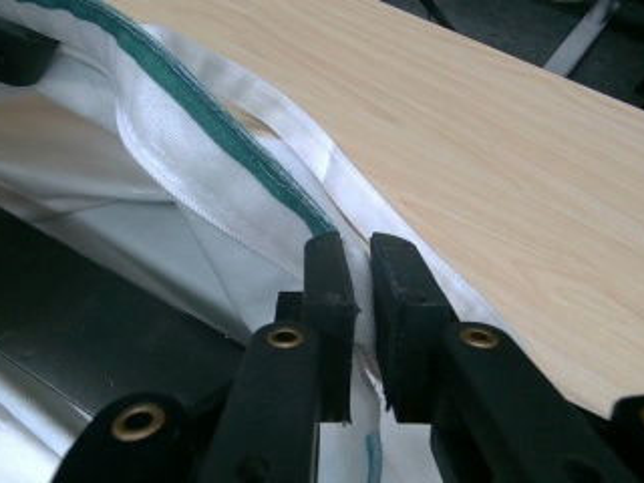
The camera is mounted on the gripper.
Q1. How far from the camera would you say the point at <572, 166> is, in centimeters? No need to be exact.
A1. 29

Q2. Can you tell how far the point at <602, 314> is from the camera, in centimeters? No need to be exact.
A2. 24

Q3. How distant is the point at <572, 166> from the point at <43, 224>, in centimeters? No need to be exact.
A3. 33

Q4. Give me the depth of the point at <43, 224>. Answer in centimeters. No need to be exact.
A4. 25

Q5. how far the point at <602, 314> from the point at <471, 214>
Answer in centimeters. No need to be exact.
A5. 9

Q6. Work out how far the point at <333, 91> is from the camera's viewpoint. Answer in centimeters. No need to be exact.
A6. 32

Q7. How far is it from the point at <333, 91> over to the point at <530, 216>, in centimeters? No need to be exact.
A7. 16

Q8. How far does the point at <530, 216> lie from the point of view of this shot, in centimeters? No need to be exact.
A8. 27

